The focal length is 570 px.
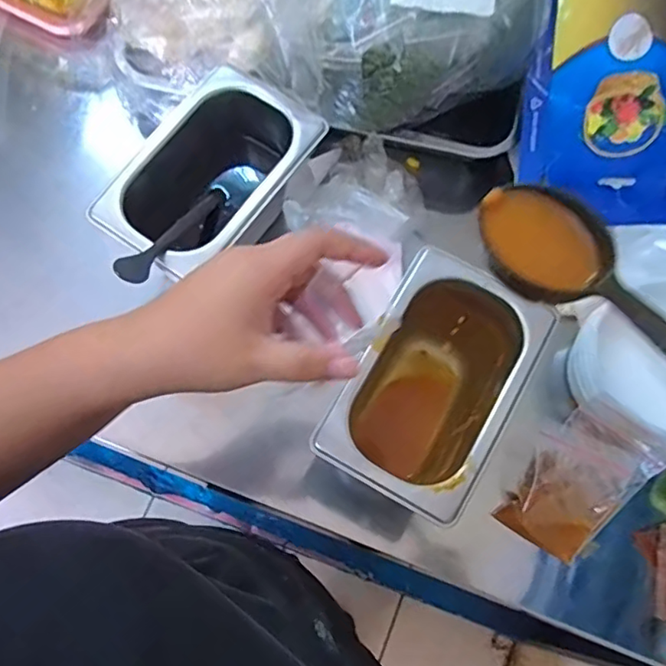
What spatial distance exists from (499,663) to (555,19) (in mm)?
1132

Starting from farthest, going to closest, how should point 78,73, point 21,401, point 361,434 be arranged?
1. point 78,73
2. point 361,434
3. point 21,401

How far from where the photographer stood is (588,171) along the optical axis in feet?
1.76

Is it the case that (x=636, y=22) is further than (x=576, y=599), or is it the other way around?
(x=576, y=599)

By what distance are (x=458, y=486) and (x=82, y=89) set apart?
1.810ft

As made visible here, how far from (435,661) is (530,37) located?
107.9 cm

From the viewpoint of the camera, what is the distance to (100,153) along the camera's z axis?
25.42 inches

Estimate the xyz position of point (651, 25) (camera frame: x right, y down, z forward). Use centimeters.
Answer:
(25.3, -24.1, 53.1)

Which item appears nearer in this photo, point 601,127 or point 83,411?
point 83,411

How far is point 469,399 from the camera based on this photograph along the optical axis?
48.8cm

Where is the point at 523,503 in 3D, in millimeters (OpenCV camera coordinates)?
(150, 138, 459)

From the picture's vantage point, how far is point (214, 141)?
20.50 inches

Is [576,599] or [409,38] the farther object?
[576,599]

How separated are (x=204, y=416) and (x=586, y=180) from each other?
1.672 ft

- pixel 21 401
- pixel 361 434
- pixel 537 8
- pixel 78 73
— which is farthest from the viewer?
pixel 78 73

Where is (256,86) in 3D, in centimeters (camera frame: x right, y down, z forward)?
(-6.5, -19.6, 49.5)

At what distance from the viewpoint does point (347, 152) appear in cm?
58.7

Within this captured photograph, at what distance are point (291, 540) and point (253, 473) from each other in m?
0.41

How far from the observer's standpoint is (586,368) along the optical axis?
0.48 metres

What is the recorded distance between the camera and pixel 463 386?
492 millimetres

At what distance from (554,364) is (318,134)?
0.30 m

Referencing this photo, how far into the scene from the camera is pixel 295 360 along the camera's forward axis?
27.7 cm

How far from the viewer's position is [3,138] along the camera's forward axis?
0.60 meters
